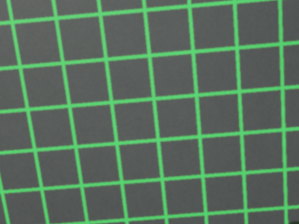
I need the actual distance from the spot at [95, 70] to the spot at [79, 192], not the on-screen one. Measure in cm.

It's about 5.4 cm.

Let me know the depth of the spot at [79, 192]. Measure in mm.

Roughly 171 mm from the viewpoint.

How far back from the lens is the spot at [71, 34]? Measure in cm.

Maybe 15.8 cm.

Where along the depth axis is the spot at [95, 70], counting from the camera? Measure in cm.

Looks like 16.0 cm.

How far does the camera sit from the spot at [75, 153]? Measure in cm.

16.7 cm from the camera.

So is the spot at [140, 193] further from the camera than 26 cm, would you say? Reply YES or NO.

NO

